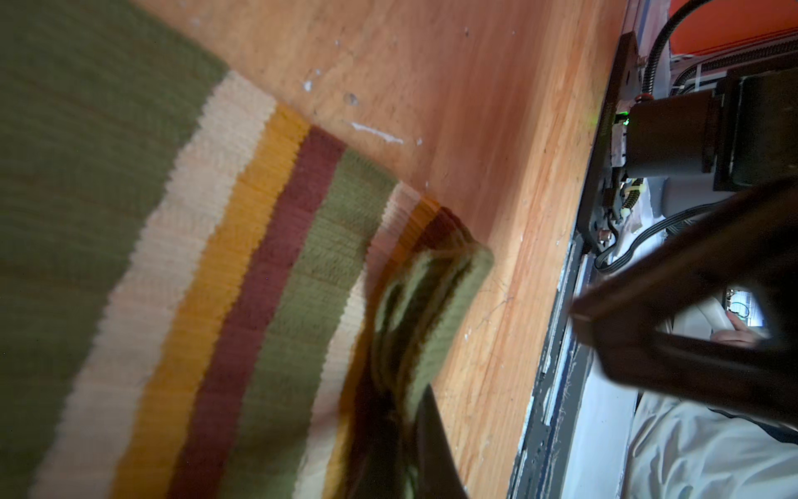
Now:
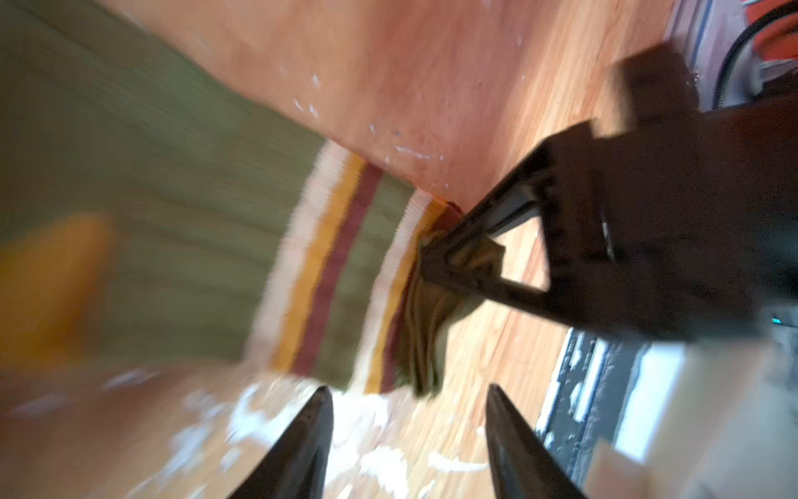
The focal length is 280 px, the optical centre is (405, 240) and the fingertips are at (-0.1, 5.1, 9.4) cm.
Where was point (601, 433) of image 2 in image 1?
[565, 436]
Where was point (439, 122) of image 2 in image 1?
[415, 85]
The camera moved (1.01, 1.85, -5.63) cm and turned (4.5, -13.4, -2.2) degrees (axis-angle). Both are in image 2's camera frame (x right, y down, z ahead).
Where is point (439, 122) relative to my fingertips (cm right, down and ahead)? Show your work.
In image 1: (415, 85)
Lens distortion: small
Without the rotation = (415, 85) rotated by (-4.5, 13.4, 2.2) degrees = (486, 109)
Shift in x = 486 - 439 = 47 px
Pixels from centre = 486 - 405 = 81 px
Depth = (focal length * move right - pixels from centre * move ahead) / shift = (280 * 1.01 - 81 * (-5.63)) / 47 = (282.8 - (-456.03)) / 47 = 738.83 / 47 = 15.7 cm
Right of the camera: about 1.9 cm
Down from the camera: about -6.2 cm
From the fingertips = (right, down, depth) - fingertips = (1.9, -6.2, 15.7) - (-0.1, 5.1, 9.4) = (2.0, -11.3, 6.3) cm
Is that point where the fingertips would close? no
